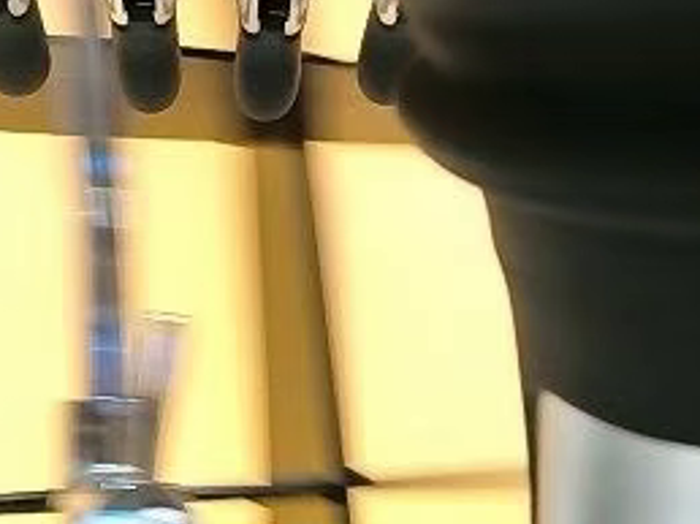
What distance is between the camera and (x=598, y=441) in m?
0.10

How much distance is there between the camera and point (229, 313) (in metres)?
0.55

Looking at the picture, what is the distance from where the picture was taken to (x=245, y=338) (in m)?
0.55

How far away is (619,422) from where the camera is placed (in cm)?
9.3

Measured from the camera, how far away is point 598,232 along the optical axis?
7.7 cm

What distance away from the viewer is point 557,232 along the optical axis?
80mm

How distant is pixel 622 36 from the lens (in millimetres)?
65

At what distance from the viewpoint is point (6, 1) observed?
0.17m
